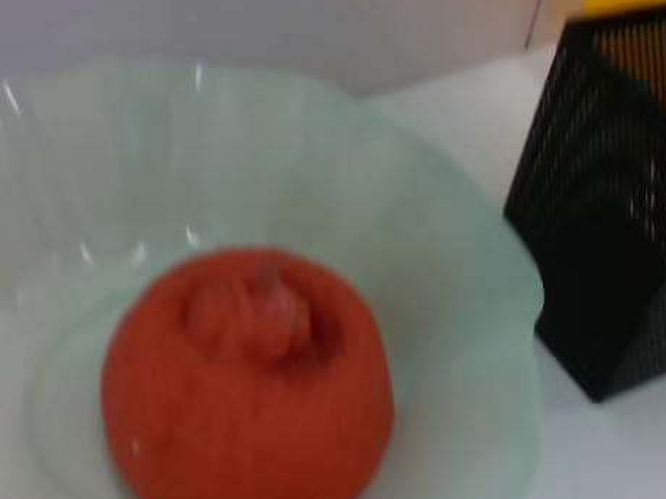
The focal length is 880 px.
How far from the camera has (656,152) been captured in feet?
0.812

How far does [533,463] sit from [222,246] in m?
0.152

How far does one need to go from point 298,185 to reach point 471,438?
0.124 meters

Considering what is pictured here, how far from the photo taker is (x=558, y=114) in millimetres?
280

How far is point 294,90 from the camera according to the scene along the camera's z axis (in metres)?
0.317

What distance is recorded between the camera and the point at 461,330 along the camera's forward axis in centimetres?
27.5

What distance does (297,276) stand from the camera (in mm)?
258

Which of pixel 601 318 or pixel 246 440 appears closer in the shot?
pixel 246 440

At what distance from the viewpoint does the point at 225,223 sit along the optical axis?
13.02 inches

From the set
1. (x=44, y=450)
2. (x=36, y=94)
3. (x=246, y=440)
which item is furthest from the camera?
(x=36, y=94)

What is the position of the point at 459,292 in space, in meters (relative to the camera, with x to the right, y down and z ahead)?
(0.041, 0.014, 0.286)

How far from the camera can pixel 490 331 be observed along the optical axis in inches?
10.28

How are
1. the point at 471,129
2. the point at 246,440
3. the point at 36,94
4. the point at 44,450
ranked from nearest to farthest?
the point at 246,440, the point at 44,450, the point at 36,94, the point at 471,129

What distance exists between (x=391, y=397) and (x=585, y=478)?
0.074 metres

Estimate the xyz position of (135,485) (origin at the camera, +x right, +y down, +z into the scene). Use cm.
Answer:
(-5.4, 6.5, 24.5)

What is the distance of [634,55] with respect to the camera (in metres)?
0.289

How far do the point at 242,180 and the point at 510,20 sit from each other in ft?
0.625

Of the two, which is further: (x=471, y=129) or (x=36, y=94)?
(x=471, y=129)

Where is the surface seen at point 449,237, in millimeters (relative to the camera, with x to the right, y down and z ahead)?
(39, -4, 294)

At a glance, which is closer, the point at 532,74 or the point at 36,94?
the point at 36,94

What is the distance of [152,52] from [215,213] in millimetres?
66

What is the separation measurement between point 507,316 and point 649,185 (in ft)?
0.183

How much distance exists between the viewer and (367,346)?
0.818ft
